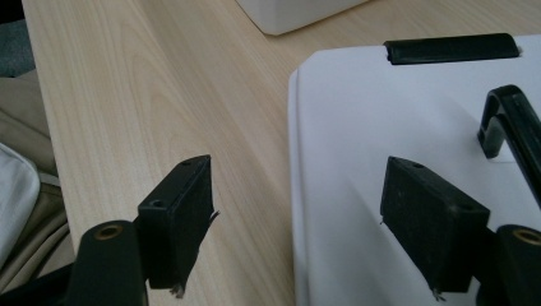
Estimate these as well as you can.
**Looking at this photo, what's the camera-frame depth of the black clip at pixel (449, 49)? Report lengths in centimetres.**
15.1 centimetres.

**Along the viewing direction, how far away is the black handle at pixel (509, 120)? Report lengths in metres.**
0.090 metres.

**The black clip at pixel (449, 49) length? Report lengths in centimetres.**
6.8 centimetres.

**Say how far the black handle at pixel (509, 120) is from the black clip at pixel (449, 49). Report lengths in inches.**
3.1 inches.

